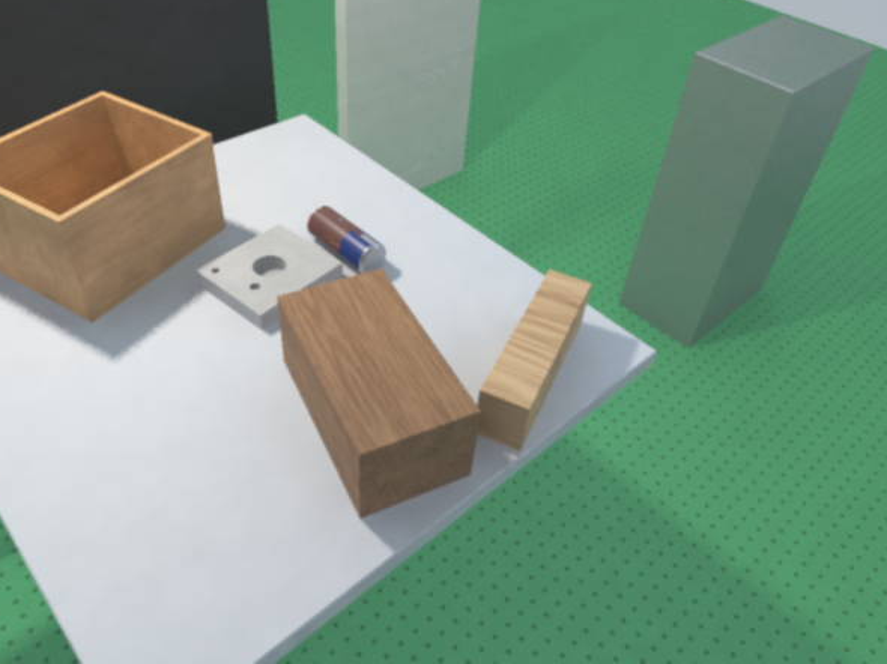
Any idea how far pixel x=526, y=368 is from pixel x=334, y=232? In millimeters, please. 394
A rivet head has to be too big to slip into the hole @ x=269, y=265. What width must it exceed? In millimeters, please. 49
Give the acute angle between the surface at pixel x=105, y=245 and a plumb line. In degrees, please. 0
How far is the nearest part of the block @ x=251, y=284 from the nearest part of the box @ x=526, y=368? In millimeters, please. 286
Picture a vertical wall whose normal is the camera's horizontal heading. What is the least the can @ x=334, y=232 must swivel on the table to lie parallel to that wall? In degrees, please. 46
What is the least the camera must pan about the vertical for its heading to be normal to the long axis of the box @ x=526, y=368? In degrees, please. 65
